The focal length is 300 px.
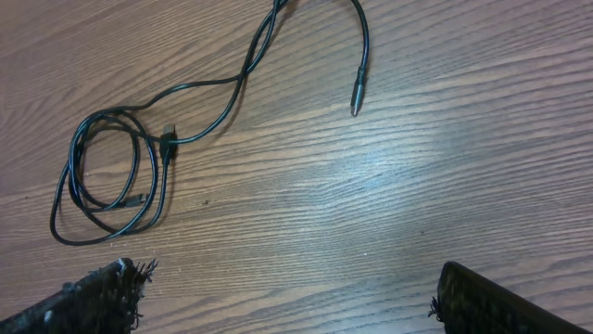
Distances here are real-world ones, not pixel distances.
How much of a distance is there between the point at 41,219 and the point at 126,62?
0.233 metres

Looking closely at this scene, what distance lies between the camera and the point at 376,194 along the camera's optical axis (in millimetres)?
271

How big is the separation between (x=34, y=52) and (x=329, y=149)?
1.498 feet

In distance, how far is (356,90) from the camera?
0.280 metres

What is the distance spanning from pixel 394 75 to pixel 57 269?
1.480 ft

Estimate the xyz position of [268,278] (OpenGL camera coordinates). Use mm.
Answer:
(-25, -110, -291)

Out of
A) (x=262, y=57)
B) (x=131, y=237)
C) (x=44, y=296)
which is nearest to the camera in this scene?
(x=262, y=57)

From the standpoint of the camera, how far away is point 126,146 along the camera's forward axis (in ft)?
1.182

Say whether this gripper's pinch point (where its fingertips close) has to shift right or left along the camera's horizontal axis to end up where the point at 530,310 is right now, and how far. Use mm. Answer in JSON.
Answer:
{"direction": "right", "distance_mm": 50}

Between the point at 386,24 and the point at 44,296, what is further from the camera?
the point at 44,296

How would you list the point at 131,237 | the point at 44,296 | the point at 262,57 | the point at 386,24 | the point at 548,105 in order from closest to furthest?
the point at 548,105
the point at 386,24
the point at 262,57
the point at 131,237
the point at 44,296

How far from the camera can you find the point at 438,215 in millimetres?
254

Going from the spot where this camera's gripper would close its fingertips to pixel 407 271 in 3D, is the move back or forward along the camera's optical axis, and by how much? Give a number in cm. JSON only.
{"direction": "forward", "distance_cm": 16.1}

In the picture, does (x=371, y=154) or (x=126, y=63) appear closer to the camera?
(x=371, y=154)

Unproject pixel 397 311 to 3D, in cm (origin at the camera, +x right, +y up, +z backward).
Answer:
(8.8, -12.4, -25.5)

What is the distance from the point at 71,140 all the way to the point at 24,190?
11.8 centimetres

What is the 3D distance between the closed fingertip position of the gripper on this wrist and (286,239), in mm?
199

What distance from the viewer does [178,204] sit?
330 mm

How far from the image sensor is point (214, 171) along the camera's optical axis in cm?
32.1

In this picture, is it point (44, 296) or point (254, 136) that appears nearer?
point (254, 136)

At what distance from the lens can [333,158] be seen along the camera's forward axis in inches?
11.26

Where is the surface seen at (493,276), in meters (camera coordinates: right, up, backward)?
(0.159, -0.088, -0.237)

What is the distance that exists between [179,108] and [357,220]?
23.3cm

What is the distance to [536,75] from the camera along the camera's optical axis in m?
0.244

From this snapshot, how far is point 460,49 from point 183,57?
0.951ft

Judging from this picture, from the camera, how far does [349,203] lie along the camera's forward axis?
277mm

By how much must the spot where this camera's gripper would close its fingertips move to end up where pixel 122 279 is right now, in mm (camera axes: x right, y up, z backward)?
(-49, 2, 9)
